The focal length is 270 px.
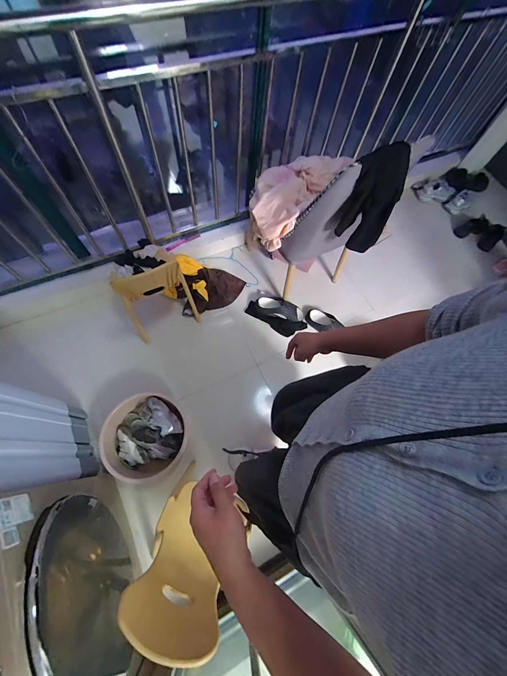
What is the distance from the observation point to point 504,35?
1.555 m

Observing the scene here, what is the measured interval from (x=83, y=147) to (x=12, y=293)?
777 mm

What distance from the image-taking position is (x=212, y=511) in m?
0.356

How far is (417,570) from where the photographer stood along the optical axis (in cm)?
16.8

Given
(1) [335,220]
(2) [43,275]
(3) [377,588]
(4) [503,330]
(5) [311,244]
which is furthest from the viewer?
(2) [43,275]

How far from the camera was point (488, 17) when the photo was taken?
1437mm

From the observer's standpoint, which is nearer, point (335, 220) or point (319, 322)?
point (335, 220)

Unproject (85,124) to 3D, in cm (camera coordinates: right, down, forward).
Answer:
(-72.5, -92.1, 117.1)

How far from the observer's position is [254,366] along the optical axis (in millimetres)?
1521

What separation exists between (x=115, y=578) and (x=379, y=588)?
4.135 feet

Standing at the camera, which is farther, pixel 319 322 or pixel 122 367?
pixel 319 322

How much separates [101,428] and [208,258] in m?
1.089

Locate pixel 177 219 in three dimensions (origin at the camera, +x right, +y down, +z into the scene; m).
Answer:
(-0.427, -0.663, 1.522)

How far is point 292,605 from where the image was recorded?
0.320 m

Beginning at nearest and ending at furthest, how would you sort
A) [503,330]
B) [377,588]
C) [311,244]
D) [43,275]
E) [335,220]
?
[377,588], [503,330], [335,220], [311,244], [43,275]

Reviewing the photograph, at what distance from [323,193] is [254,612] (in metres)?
1.029

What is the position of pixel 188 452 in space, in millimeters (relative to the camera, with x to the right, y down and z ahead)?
(-299, 528, 1258)

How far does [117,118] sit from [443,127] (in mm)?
2463

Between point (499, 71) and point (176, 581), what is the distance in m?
3.193

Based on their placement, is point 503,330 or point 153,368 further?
point 153,368

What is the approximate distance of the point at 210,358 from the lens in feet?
4.928

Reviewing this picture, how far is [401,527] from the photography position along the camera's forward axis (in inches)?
7.23

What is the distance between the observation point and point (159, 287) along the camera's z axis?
46.96 inches
